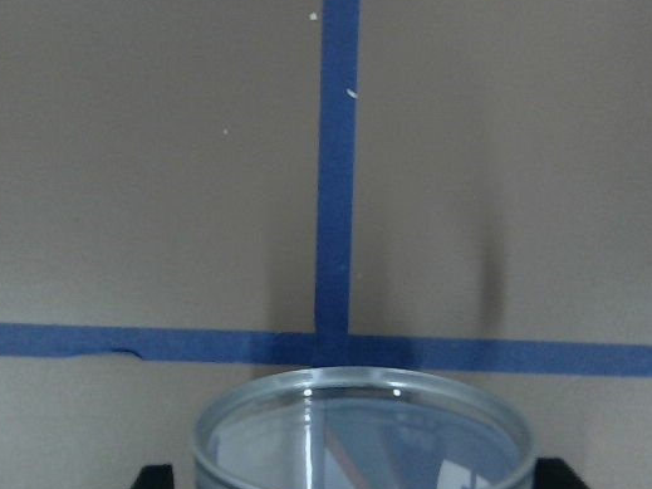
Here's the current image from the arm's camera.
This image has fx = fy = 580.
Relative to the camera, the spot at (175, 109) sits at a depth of 16.1 cm.
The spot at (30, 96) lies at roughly 15.9 cm from the camera.
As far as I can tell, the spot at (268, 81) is 16.1 cm from the camera.
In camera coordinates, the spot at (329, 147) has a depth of 16.4 cm.
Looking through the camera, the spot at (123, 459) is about 17.1 cm away.
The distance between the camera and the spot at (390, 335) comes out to 17.0 cm.
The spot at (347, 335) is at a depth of 16.9 cm.
